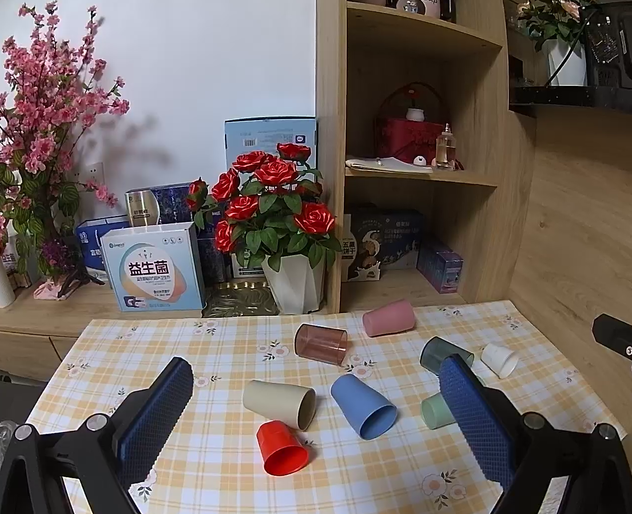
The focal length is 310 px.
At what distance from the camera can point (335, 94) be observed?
1.903 ft

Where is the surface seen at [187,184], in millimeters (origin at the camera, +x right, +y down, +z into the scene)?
(-370, -210, 812)

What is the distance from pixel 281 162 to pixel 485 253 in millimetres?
590

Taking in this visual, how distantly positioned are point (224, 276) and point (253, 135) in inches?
17.61

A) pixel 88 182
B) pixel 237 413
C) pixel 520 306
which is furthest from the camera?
pixel 88 182

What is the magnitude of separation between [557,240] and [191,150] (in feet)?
3.641

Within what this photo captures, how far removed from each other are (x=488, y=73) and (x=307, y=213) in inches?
24.81

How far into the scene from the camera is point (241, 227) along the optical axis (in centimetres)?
61.7

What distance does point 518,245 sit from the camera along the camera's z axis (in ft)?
2.452

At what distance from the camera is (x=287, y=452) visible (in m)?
0.375

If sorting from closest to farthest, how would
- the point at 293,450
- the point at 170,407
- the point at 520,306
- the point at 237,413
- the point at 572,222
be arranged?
1. the point at 170,407
2. the point at 293,450
3. the point at 237,413
4. the point at 572,222
5. the point at 520,306

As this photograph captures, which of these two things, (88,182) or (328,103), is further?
(88,182)

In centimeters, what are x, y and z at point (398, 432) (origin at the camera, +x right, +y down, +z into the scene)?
(13.5, 28.1, 42.2)

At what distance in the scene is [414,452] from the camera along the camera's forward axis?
383 millimetres

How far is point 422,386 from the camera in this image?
0.516 metres

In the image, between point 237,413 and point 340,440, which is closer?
point 340,440

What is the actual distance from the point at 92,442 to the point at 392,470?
0.436 metres

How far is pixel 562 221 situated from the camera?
0.574 m

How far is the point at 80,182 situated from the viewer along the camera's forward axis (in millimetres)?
875

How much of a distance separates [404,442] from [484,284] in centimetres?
55.7

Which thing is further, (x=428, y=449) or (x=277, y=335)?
(x=277, y=335)

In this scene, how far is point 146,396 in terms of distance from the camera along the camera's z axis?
0.078 meters

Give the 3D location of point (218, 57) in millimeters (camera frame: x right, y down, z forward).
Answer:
(-310, -647, 797)
